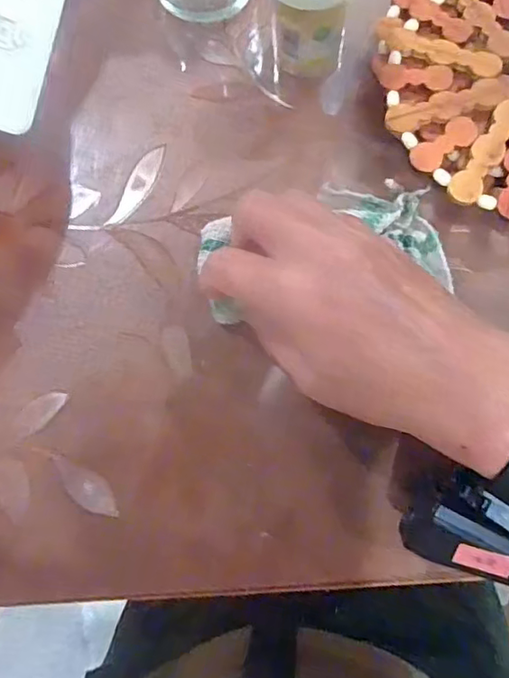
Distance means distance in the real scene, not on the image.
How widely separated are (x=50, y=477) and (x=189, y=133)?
19.9 cm

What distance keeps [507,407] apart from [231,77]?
25.1 centimetres

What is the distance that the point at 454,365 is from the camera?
210 millimetres

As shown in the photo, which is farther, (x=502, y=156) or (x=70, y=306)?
(x=70, y=306)

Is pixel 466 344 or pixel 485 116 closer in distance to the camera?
pixel 466 344

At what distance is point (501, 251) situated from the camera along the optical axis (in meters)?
0.30

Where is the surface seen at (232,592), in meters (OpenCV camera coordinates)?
(-0.009, 0.115, 0.277)

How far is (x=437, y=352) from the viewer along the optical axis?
212mm

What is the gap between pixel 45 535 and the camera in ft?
0.96

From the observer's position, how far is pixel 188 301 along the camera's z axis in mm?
309

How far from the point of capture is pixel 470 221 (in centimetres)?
30.6

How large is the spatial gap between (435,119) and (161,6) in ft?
0.64

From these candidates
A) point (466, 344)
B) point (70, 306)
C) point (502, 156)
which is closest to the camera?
point (466, 344)

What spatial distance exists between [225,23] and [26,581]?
0.33 metres

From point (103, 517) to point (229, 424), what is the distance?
0.242 feet

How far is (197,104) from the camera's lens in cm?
32.9

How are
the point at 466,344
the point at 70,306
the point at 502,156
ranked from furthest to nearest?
the point at 70,306 → the point at 502,156 → the point at 466,344

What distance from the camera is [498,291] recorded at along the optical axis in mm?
299

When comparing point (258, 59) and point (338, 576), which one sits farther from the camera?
point (258, 59)

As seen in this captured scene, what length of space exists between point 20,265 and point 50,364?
0.06m

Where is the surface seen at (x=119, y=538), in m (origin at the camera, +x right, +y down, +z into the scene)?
(-0.063, 0.093, 0.289)

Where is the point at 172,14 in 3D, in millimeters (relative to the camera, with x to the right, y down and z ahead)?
(-53, -210, 349)

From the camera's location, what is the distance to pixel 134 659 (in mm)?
494
